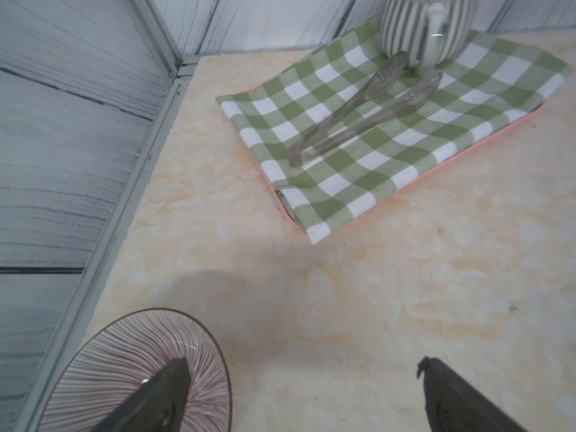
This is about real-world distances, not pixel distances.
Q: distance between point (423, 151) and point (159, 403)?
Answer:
Around 0.253 m.
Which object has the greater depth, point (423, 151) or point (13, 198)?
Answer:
Point (13, 198).
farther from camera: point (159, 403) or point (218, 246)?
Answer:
Point (218, 246).
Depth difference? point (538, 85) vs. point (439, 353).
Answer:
Around 0.073 m.
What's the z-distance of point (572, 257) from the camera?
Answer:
Around 0.187 m.
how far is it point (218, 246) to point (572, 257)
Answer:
Around 0.306 m.
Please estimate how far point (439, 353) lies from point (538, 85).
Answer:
Around 0.275 m.
